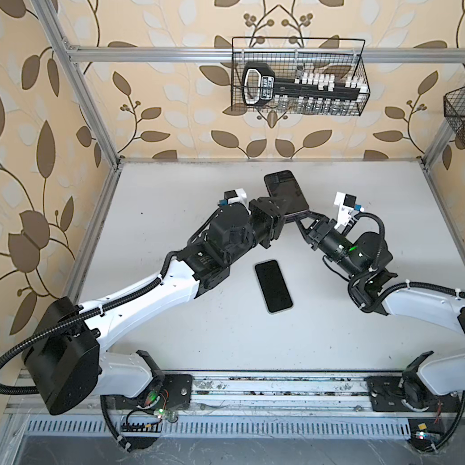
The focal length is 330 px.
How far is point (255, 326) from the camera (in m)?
0.86
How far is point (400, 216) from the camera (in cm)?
107.2
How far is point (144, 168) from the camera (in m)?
1.22
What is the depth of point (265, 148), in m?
1.23
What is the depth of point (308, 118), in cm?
112.0
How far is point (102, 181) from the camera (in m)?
1.22
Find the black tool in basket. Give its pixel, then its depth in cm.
(260, 87), 85.3 cm
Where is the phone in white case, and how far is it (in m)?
(274, 288), 0.903 m
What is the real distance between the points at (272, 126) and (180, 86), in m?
0.34
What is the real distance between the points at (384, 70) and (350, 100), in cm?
21.5
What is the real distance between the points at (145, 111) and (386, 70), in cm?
77.1
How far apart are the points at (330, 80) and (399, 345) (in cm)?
68.5
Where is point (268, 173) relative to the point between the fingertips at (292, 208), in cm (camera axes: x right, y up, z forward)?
-5.1, 8.5, 5.7
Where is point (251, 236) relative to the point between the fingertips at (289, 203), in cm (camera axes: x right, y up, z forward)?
-8.5, -6.0, -10.0
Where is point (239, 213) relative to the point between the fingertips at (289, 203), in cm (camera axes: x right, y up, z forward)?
-10.7, -1.2, -16.4
